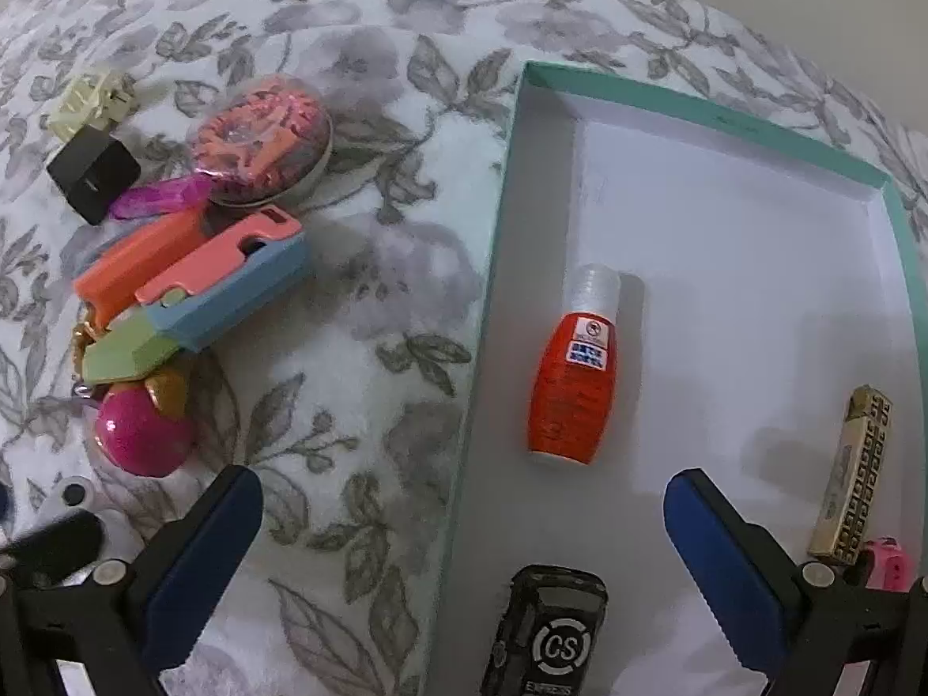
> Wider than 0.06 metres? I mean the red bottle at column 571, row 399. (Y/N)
N
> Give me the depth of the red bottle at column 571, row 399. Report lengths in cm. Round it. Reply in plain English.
Seen from the camera, the red bottle at column 571, row 399 lies at a depth of 16 centimetres.
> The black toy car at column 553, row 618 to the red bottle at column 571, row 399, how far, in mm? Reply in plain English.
Going straight from the black toy car at column 553, row 618 to the red bottle at column 571, row 399 covers 71 millimetres.
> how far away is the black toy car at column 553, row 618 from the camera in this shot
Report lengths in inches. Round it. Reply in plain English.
Looking through the camera, the black toy car at column 553, row 618 is about 5 inches away.
